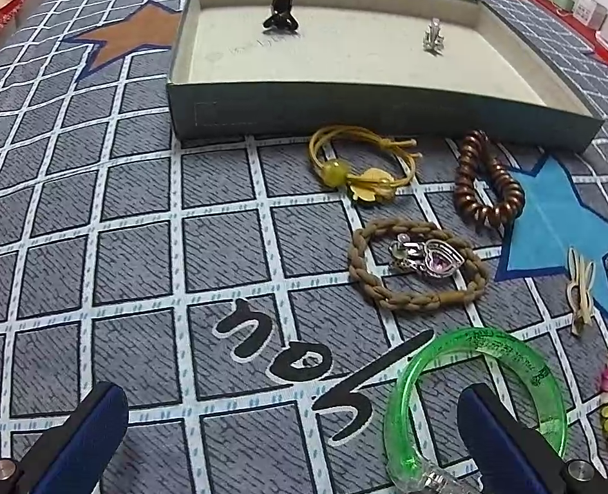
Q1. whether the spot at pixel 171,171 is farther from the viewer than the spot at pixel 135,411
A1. Yes

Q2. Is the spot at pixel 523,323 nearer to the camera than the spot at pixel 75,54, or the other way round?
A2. The spot at pixel 523,323

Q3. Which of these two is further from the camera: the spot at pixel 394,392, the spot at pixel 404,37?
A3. The spot at pixel 404,37

